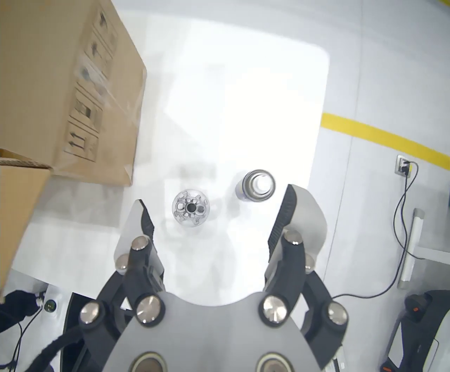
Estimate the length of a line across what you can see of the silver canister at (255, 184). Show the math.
Physical size ≈ 4.4 cm
Edges: (255, 169), (255, 202)
Size in pixels = 202 - 169 = 33 px
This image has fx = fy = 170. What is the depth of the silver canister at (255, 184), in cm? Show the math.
Depth = focal length × physical size / size in pixels = 170 × 4.4 / 33 = 22.7 cm
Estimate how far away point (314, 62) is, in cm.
33.9
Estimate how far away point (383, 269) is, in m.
0.913
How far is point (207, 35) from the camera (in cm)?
33.9
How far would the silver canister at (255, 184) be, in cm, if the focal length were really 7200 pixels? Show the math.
Depth = focal length × physical size / size in pixels = 7200 × 4.4 / 33 = 960.0 cm
